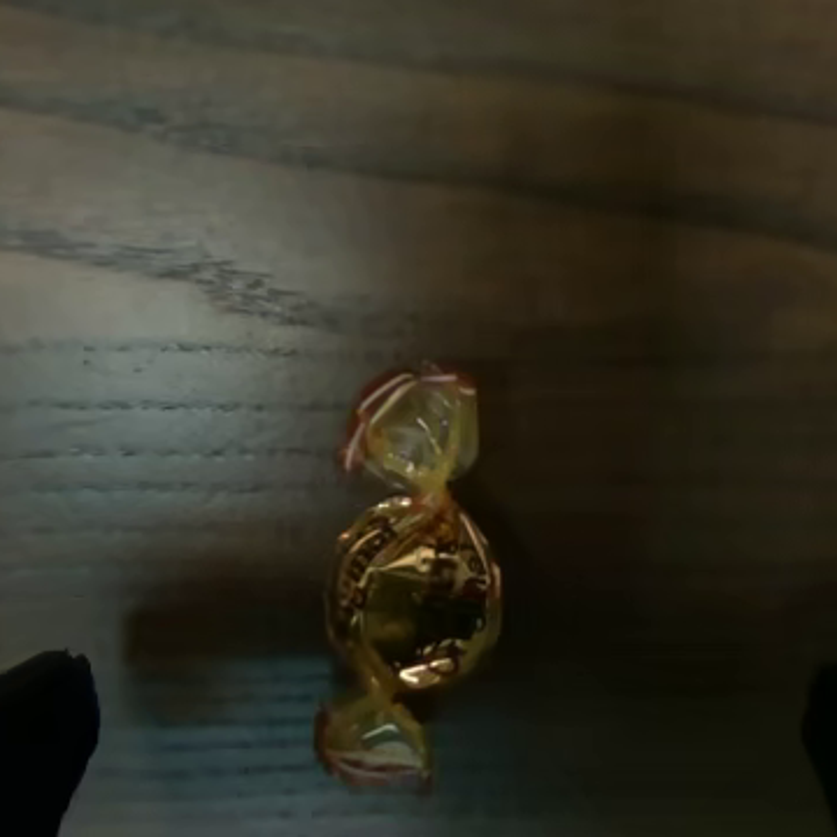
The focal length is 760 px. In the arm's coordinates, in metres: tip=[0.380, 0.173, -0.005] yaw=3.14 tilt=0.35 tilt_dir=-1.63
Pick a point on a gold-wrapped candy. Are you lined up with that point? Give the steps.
Gold-wrapped candy: at (412, 580)
Going straight down, the gripper lands at: (460, 659)
Error right in the image ≈ -0.007 m
Error up in the image ≈ 0.012 m
Image right, in the arm's axes = (cos(yaw), sin(yaw)) = (cos(3.14), sin(3.14)) = (-1.000, 0.002)
Image up, in the arm's axes = (-sin(yaw), cos(yaw)) = (-0.002, -1.000)
Move = error right × image right + error up × image up = -0.007 × (-1.000, 0.002) + 0.012 × (-0.002, -1.000) = (0.007, -0.012) m
Target = tip + move = (0.380, 0.173) + (0.007, -0.012) = (0.387, 0.161) m
Distance to move = √(0.007² + (-0.012)²) = 0.014 m
Lined up (within 0.02 m)? 0.014 < 0.02, so yes
